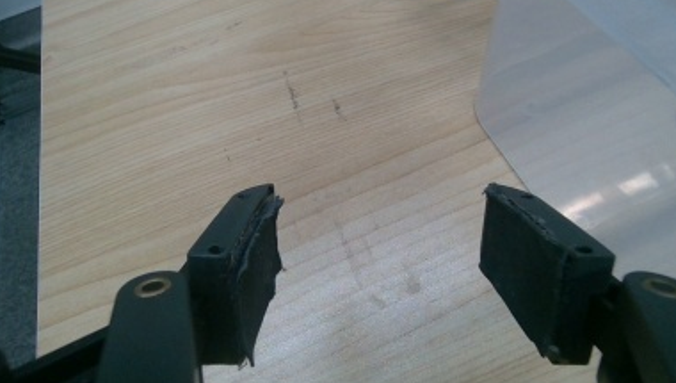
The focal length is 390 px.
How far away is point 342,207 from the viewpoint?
0.597 ft

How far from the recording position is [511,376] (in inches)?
5.60

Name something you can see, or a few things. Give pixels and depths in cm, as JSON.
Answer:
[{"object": "container wall", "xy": [603, 145], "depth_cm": 12.0}]

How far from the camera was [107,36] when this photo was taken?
260mm

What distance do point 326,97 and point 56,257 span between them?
0.527ft

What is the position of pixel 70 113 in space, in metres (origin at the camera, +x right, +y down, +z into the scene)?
(-0.164, -0.048, 0.234)

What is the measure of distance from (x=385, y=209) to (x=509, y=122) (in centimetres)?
6.6

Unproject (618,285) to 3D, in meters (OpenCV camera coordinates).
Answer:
(0.051, 0.017, 0.070)

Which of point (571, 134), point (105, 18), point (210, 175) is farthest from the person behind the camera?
point (105, 18)

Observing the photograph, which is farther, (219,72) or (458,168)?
(219,72)

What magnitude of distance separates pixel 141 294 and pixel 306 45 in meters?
0.197

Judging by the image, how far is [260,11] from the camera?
25.0 cm

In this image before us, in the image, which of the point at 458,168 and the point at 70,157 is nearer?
the point at 458,168

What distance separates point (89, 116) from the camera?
230mm

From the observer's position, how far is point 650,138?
0.102m

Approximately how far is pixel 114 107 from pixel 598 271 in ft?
0.825

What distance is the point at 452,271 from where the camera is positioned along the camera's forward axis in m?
0.162

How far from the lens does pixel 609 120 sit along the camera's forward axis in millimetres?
114
